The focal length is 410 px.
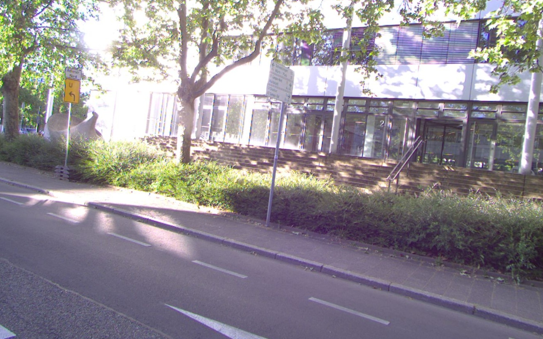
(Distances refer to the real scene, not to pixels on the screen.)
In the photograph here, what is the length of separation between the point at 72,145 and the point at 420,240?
11694mm

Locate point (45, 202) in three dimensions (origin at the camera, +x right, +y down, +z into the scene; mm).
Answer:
(-5281, 735, 9450)

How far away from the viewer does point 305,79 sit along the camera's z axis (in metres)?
23.7

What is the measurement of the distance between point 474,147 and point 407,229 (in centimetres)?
1328

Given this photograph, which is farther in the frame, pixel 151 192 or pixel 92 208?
pixel 151 192

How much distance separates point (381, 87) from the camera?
839 inches

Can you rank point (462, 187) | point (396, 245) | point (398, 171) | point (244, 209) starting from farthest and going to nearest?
point (398, 171) → point (462, 187) → point (244, 209) → point (396, 245)

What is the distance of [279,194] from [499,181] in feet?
29.0

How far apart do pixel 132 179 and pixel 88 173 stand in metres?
1.79

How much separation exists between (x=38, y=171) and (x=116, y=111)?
12.8m

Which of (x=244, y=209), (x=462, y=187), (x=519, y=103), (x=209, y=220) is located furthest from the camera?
(x=519, y=103)

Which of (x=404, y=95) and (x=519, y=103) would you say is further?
(x=404, y=95)

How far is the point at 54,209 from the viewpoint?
8.60m

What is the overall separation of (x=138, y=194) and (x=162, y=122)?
618 inches

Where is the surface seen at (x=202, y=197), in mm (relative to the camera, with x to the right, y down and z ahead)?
(-1818, 694, 10652)

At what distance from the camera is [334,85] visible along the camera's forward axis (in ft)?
74.4

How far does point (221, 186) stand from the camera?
34.7 ft

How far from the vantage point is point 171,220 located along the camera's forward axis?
29.1 ft

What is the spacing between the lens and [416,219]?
7.79 meters

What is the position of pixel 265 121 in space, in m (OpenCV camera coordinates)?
(-0.42, -3.03, 26.68)

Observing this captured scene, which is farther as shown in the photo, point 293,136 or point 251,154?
point 293,136

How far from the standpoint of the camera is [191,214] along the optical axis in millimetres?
9820

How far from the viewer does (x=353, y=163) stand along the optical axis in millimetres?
16997
